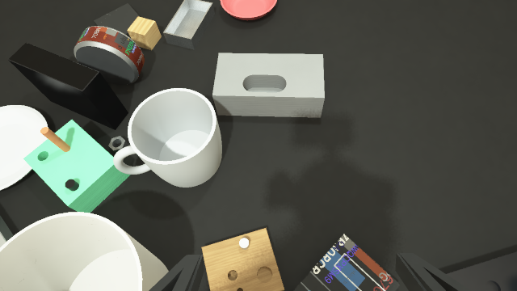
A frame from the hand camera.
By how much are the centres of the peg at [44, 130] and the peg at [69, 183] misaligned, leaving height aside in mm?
53 mm
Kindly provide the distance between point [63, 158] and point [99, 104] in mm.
75 mm
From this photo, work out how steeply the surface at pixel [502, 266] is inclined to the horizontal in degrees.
0°
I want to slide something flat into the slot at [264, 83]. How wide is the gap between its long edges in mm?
27 mm
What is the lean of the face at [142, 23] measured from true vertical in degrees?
90°
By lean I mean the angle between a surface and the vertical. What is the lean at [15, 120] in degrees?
69°
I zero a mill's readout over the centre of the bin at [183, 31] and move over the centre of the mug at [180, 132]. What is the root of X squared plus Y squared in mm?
230 mm
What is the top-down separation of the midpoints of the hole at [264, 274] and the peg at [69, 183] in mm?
230 mm
